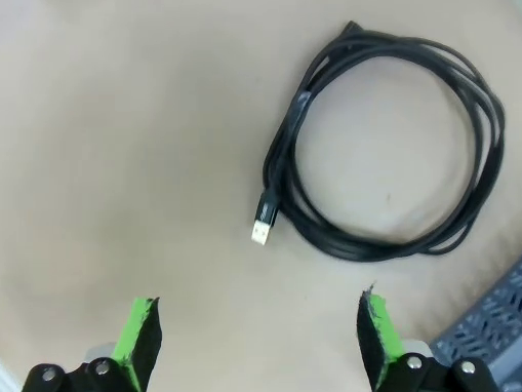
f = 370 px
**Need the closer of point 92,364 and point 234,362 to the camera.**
The nearer one is point 92,364.

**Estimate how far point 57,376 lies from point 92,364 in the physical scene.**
11 mm or so.

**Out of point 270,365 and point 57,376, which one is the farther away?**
Point 270,365 is farther.

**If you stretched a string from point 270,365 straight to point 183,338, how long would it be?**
They're about 76 mm apart.

